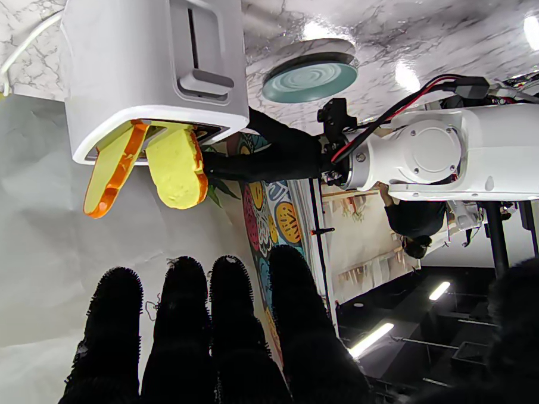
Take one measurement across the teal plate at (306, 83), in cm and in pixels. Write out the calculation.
Actual size ≈ 17.9 cm
Opposite edges: (263, 92), (356, 72)
Size in pixels = √((356 − 263)² + (92 − 72)²) = 95 px
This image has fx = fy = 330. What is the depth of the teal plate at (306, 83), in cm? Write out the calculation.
Depth = focal length × actual size ÷ size in pixels = 330 × 17.9 ÷ 95 = 62.2 cm
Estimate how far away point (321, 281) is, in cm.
145.9
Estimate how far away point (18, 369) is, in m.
0.691
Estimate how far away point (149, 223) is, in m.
0.995
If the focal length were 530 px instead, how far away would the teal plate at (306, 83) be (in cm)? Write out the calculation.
Depth = focal length × actual size ÷ size in pixels = 530 × 17.9 ÷ 95 = 99.9 cm
